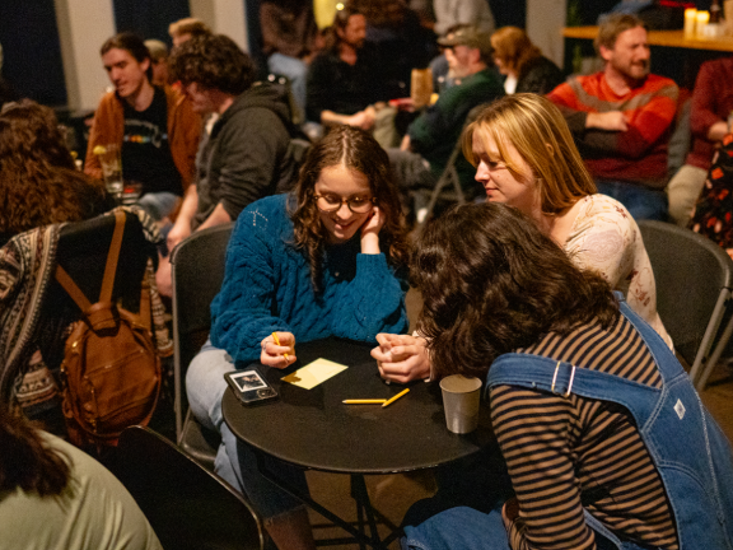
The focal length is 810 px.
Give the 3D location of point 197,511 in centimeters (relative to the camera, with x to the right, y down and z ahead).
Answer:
(-29, 41, 140)

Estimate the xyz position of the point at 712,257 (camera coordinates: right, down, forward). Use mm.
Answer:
(942, -48, 2235)

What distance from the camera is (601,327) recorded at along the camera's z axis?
4.62 ft

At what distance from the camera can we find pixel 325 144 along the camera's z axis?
6.90 feet

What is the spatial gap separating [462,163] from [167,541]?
3158mm

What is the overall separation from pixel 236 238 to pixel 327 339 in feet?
1.19

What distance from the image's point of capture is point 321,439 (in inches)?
64.3

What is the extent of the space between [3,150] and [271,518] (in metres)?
1.45

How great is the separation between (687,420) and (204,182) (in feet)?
7.57

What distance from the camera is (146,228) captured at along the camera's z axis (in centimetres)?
261

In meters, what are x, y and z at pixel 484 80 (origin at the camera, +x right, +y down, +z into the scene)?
(0.61, -1.01, 4.20)

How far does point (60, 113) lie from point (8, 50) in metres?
0.71

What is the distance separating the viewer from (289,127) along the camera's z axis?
3223 mm

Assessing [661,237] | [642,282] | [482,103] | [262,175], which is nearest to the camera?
[642,282]

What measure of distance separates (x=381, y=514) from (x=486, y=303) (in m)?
1.35

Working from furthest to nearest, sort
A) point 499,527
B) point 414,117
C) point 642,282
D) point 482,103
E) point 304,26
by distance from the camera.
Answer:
point 304,26 → point 414,117 → point 482,103 → point 642,282 → point 499,527

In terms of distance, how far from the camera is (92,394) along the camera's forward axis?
240cm

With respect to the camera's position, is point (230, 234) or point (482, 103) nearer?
point (230, 234)

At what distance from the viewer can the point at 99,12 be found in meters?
7.00

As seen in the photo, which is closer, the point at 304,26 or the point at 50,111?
the point at 50,111

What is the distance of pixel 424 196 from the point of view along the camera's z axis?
16.0 ft

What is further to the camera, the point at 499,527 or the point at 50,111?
the point at 50,111

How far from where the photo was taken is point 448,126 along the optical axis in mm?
4319
